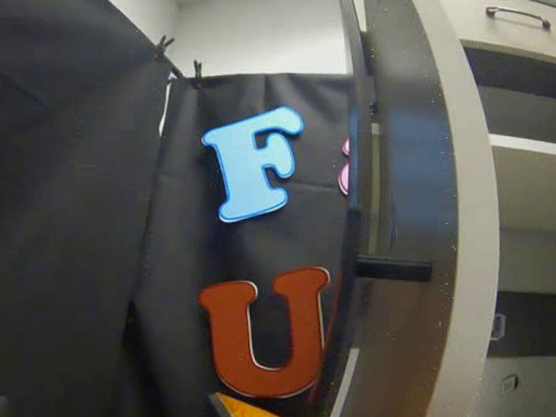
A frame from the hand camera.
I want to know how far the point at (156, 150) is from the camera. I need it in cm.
It's roughly 125.2 cm from the lens.
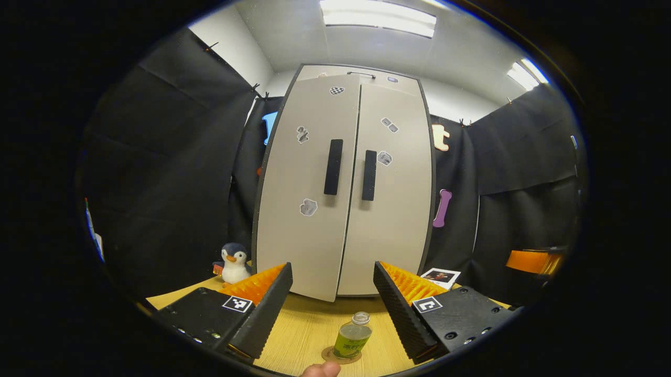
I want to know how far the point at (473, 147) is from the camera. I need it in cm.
It's roughly 92.7 cm from the lens.
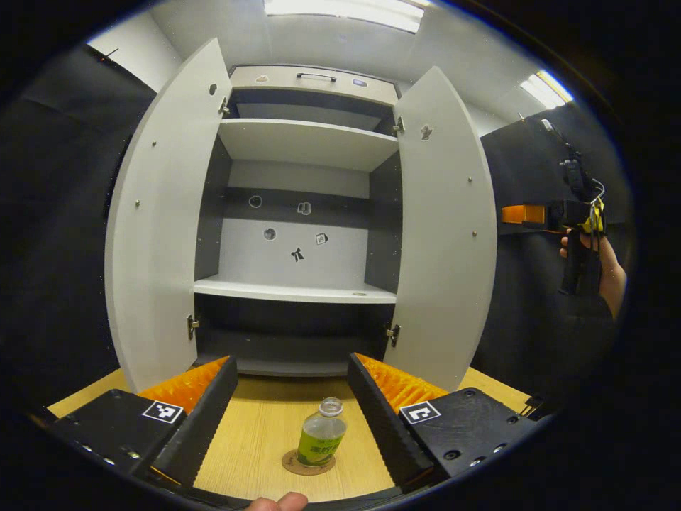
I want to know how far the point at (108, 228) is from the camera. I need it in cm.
It's roughly 13.1 cm from the lens.
